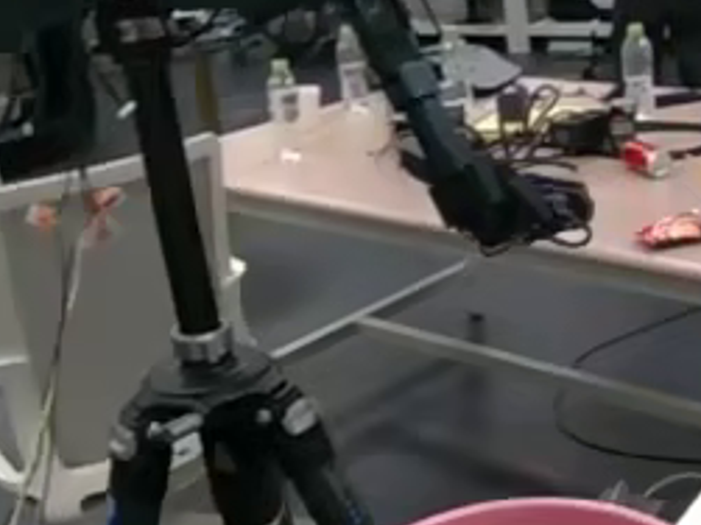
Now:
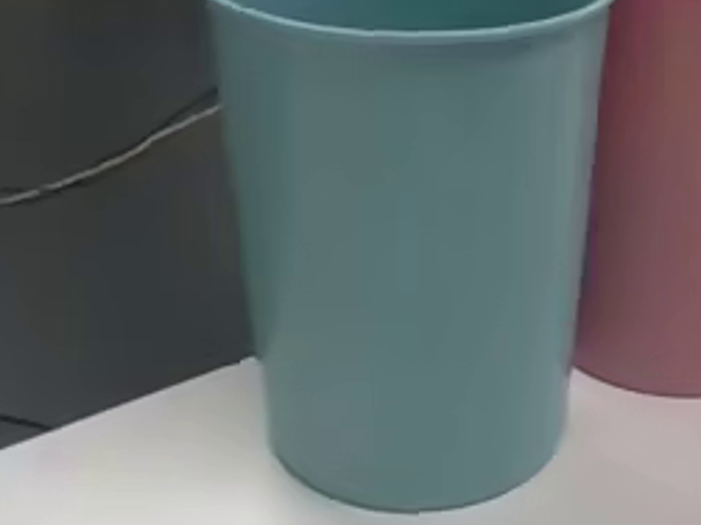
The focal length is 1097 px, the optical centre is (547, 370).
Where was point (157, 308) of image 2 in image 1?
out of view
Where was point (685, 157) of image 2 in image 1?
out of view
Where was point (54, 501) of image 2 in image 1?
out of view
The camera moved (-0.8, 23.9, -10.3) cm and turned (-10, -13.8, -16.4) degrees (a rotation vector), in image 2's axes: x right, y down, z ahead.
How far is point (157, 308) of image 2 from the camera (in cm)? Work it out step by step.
In image 1: out of view, so can't triangulate
Depth by eye ≈ 216.7 cm
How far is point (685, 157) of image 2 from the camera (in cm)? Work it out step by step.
In image 1: out of view, so can't triangulate
Depth by eye ≈ 49.7 cm
